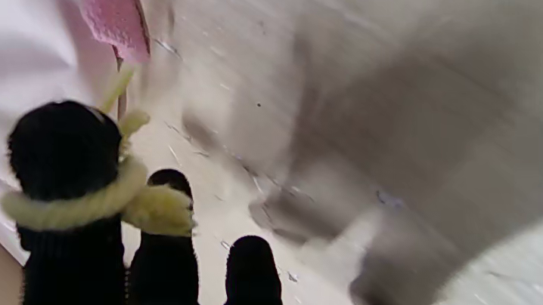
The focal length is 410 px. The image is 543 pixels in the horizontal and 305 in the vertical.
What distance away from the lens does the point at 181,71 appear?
152 mm

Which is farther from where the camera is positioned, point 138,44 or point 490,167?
point 138,44

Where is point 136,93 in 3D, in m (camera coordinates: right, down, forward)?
(-0.065, -0.028, 0.189)

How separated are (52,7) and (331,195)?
4.41 inches

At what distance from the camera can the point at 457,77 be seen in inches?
3.55

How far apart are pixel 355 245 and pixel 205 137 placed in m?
0.070

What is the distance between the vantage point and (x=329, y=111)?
0.118m

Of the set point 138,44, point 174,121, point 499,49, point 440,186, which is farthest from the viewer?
point 174,121

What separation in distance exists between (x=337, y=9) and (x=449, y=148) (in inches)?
1.56

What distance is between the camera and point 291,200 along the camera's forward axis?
158 millimetres

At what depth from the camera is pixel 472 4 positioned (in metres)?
0.080

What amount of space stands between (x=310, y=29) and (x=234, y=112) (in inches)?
2.02

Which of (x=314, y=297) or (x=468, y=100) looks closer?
(x=468, y=100)

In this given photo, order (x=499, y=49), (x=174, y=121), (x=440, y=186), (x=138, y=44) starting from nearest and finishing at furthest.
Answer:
(x=499, y=49) → (x=440, y=186) → (x=138, y=44) → (x=174, y=121)

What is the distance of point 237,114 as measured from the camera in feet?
0.481

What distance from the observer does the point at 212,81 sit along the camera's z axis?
0.471ft

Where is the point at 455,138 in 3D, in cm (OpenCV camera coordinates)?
(3.9, -0.3, 10.0)

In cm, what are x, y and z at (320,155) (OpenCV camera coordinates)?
(1.4, 0.1, 13.2)

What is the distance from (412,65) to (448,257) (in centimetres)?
5.8

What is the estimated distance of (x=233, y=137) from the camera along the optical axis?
15.7 centimetres

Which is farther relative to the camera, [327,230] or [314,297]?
[314,297]

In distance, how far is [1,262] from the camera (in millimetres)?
433

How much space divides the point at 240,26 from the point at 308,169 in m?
0.051
